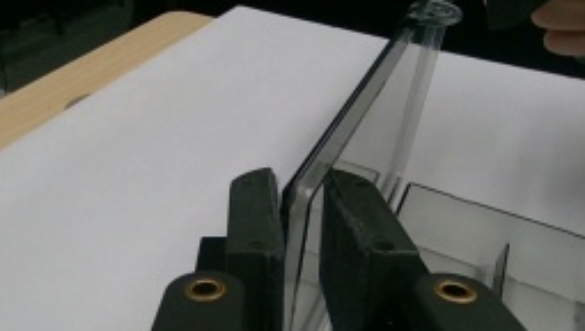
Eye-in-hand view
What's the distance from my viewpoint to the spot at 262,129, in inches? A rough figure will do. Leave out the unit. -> 16
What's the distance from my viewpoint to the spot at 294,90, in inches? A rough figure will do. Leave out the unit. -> 18
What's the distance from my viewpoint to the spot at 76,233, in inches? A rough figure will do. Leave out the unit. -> 12
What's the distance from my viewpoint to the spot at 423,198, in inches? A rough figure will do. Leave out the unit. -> 11
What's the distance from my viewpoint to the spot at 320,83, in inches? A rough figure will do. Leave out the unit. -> 18
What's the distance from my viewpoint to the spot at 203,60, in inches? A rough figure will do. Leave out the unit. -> 19
